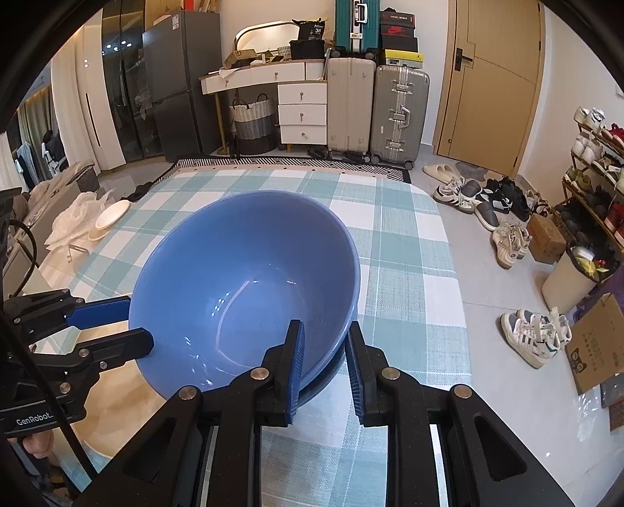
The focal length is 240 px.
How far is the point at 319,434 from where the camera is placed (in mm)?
198

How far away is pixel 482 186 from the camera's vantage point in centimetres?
158.4

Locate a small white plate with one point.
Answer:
(111,216)

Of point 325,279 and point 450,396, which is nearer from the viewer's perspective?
point 450,396

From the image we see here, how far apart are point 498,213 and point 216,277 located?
180.3 cm

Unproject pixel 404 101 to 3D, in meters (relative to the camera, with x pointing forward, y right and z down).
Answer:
(1.297, 0.577, -1.184)

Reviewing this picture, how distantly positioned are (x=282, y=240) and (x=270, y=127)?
205.7 cm

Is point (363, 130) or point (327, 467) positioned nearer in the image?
point (327, 467)

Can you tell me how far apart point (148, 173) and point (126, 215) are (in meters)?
2.145

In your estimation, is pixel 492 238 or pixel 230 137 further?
pixel 230 137

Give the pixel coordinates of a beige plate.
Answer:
(117, 409)

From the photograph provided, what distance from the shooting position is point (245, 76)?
133.6 centimetres

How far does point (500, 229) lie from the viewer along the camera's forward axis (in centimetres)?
114.0

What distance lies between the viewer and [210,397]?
0.221 feet

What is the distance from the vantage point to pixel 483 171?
1879 mm

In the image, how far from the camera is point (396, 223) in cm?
42.1

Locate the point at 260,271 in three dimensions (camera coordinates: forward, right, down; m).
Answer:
(0.218, -0.057, 0.001)

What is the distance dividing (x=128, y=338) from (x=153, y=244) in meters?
0.350

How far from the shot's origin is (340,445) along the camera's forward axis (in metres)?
0.189

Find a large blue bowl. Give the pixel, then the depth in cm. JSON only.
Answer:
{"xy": [249, 280], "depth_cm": 22.0}

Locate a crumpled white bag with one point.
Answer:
[74,225]
